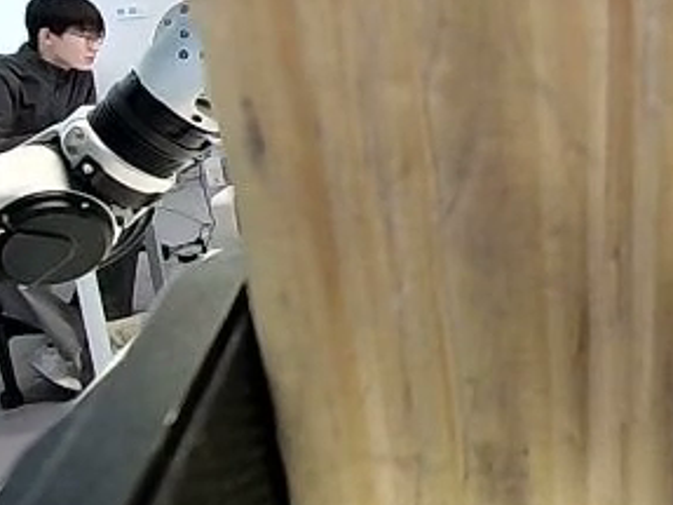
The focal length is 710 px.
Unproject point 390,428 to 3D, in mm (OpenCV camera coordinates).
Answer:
(5, 17, 71)

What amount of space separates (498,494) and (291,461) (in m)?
0.021

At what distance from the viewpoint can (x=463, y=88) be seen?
0.192 feet

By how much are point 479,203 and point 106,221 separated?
41.2 centimetres

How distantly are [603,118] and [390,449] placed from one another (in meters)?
0.038

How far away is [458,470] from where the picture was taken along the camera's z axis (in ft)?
0.237

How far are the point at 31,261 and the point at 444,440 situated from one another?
0.398 metres

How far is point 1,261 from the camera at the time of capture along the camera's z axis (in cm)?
42.9

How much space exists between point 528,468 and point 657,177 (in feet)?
0.105

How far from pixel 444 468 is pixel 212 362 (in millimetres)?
25

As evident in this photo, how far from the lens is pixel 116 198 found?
0.450 meters

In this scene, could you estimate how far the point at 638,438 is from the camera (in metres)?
0.068

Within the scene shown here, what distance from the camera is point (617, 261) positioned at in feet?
0.203

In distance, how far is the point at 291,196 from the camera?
0.064 m

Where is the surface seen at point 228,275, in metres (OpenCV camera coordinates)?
(-0.011, 0.002, 0.077)

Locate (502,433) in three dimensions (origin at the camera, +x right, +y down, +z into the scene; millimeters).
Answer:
(16, 18, 70)

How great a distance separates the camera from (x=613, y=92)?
2.25 inches

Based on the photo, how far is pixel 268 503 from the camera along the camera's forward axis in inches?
2.96
